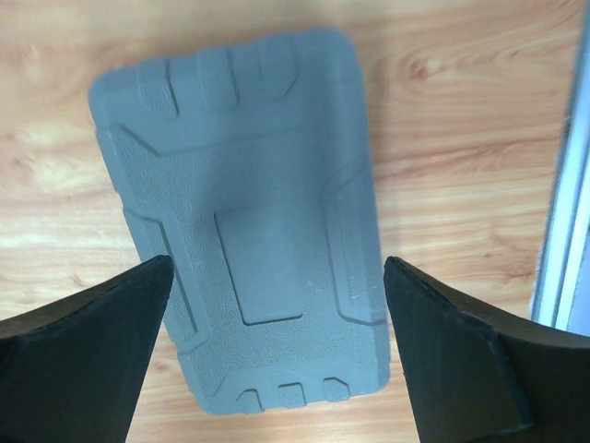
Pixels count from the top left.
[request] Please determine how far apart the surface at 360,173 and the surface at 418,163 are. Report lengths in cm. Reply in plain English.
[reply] I get 6 cm.
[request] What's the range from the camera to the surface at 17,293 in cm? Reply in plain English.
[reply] 23 cm, roughly.
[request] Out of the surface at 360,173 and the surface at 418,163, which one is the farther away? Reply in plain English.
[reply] The surface at 418,163 lies farther out.
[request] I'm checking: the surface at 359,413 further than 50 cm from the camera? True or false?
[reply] False
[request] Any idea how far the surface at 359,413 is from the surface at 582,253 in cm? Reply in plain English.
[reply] Close to 20 cm.
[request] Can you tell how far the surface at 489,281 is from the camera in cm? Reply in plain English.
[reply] 24 cm, roughly.
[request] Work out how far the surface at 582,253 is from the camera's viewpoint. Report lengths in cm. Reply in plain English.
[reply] I'd estimate 24 cm.
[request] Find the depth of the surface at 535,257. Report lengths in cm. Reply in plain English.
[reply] The surface at 535,257 sits about 23 cm away.
